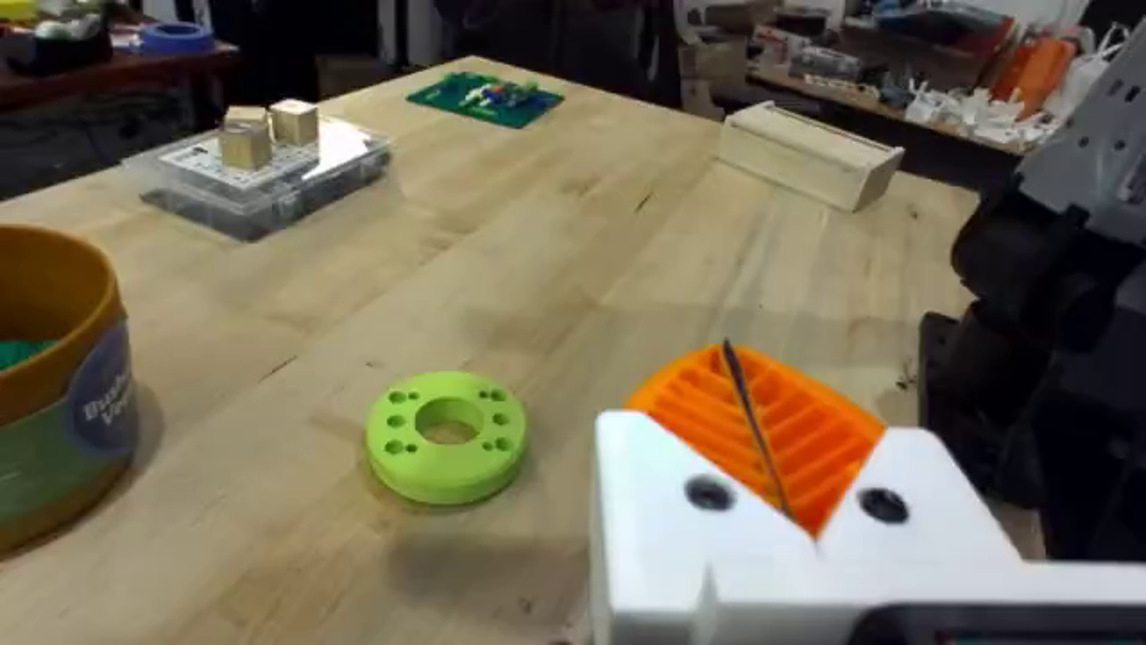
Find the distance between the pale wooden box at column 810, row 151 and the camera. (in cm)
73.0 cm
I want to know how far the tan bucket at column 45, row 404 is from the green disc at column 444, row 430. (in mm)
182 mm
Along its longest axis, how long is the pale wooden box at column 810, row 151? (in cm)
20.0 cm
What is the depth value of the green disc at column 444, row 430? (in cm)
37.5 cm
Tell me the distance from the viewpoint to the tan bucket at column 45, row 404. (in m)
0.258 m
